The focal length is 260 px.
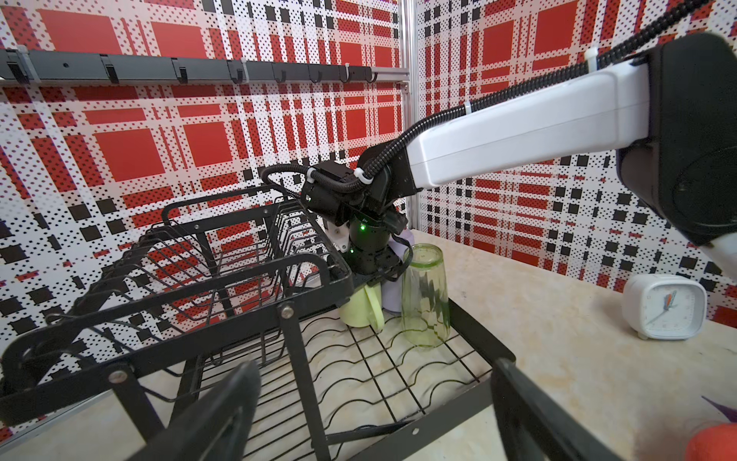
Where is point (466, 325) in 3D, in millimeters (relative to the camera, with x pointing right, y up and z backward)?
(153, -149, -424)

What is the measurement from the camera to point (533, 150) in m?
0.22

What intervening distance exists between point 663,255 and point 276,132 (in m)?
0.82

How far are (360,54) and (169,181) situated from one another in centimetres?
51.4

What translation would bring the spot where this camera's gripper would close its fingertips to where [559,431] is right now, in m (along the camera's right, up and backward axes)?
(0.045, 0.004, 0.032)

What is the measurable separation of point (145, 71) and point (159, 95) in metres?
0.05

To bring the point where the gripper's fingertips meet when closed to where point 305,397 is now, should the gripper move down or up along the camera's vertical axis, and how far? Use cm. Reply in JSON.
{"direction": "down", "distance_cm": 7.8}

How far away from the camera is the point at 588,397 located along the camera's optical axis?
34.6 cm

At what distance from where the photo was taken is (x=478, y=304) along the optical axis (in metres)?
0.53

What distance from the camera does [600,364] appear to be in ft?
1.26

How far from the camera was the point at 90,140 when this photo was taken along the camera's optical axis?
1.269 ft

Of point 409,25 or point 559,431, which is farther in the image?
point 409,25

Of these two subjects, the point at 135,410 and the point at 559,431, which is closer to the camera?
the point at 559,431

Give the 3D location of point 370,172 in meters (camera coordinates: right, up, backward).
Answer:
(-0.001, 0.055, -0.271)

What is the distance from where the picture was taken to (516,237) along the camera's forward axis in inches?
27.78

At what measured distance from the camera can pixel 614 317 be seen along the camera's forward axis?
0.46 meters

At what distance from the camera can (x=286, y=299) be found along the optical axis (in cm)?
18.4

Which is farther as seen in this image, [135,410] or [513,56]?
[513,56]

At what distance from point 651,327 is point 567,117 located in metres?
0.42

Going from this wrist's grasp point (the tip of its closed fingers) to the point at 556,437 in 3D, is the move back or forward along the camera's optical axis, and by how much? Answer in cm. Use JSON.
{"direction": "back", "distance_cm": 3.2}

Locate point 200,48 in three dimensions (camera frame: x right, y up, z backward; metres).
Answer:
(-0.297, 0.288, -0.444)

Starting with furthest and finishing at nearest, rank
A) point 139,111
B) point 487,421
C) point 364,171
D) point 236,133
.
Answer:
point 236,133
point 139,111
point 487,421
point 364,171

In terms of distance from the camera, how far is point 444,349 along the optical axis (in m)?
0.43

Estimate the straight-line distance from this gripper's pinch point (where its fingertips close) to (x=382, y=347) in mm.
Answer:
369

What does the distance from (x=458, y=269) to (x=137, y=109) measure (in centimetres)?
69.6

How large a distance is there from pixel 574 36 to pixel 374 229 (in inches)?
21.80

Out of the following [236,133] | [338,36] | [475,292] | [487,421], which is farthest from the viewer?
[338,36]
